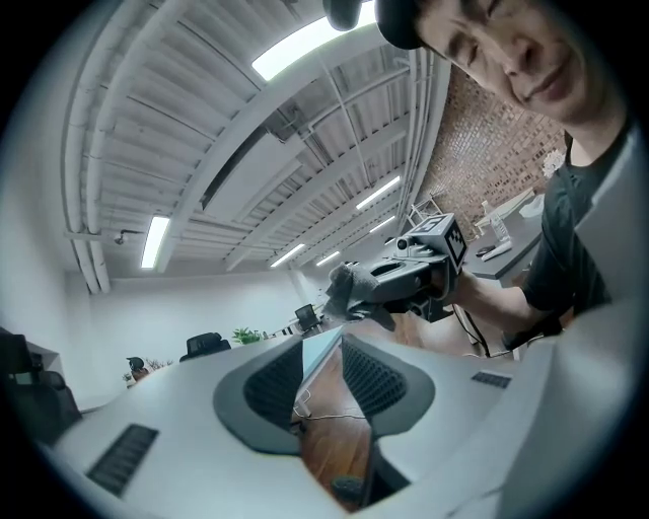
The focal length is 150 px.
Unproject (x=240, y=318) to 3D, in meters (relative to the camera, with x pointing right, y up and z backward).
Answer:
(-2.231, -1.670, -3.700)

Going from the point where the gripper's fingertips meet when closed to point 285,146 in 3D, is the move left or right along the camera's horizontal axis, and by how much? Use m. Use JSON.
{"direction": "left", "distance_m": 0.509}

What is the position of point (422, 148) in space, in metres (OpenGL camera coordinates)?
(2.453, 2.705, -2.949)

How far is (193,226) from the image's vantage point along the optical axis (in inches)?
94.96

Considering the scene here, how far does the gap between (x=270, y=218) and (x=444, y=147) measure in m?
4.31

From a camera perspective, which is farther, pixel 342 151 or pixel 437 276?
pixel 342 151

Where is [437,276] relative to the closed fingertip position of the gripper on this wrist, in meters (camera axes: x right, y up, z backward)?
(0.147, 0.027, -0.071)

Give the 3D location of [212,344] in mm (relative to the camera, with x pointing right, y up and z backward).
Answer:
(-1098, -864, -1206)

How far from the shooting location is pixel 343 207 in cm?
477.1

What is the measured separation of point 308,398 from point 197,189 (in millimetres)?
3467

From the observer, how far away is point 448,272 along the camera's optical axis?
17.4 cm

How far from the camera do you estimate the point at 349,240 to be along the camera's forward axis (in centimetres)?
628.9

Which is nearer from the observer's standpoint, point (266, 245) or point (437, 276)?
point (437, 276)

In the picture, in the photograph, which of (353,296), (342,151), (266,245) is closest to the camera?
(353,296)

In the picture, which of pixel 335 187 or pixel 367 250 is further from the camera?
pixel 367 250

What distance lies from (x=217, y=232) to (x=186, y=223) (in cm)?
104.1

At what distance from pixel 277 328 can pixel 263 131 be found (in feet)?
16.16

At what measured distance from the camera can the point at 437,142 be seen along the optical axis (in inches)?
98.75

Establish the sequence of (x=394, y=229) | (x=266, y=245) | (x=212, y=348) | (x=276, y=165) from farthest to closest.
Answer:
(x=394, y=229) > (x=266, y=245) > (x=276, y=165) > (x=212, y=348)

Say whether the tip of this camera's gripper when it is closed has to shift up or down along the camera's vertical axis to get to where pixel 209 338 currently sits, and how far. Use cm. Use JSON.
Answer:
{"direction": "down", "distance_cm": 75.4}

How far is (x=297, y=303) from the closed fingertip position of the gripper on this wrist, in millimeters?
6271

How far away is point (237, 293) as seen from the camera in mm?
4039

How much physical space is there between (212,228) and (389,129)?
4.21m

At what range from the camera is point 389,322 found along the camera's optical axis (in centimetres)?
19.5

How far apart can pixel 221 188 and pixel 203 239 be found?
1743 millimetres

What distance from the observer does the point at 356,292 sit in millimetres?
170

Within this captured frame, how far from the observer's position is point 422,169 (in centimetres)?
365.4
